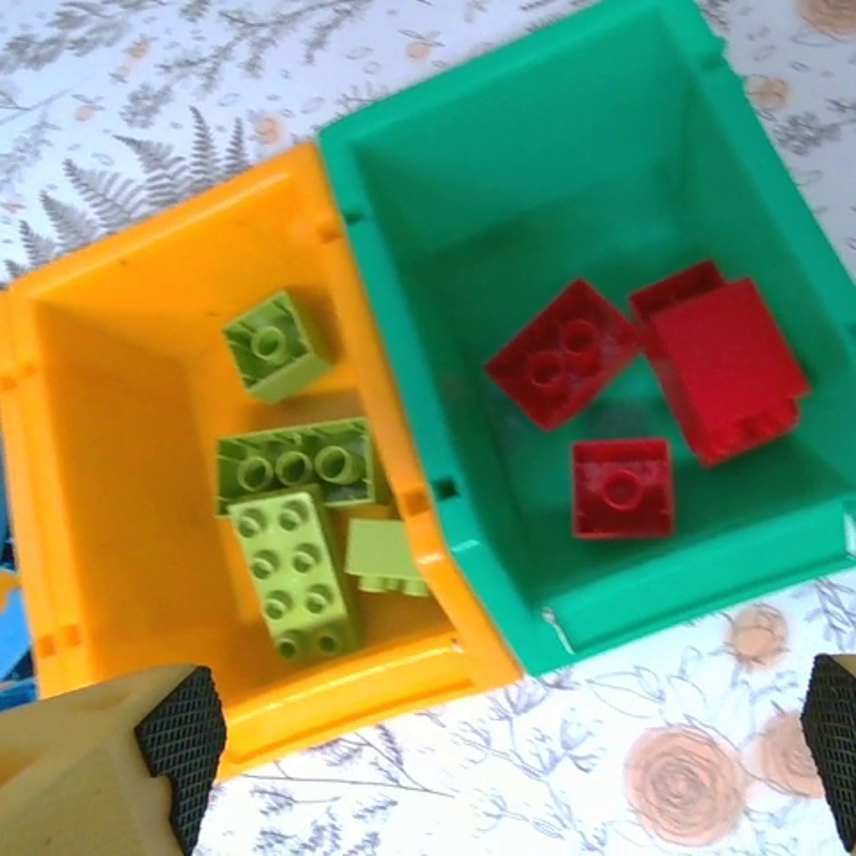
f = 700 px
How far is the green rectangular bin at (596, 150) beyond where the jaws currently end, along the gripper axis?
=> 0.210 meters forward.
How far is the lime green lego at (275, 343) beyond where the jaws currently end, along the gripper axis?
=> 0.197 meters forward.
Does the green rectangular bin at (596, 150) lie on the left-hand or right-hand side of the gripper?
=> It's right for the green rectangular bin at (596, 150).
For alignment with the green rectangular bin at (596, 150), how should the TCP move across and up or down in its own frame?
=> It's 0.035 meters right and 0.056 meters up in the gripper's frame.
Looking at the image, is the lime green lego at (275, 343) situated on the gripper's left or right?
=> Easy: left.
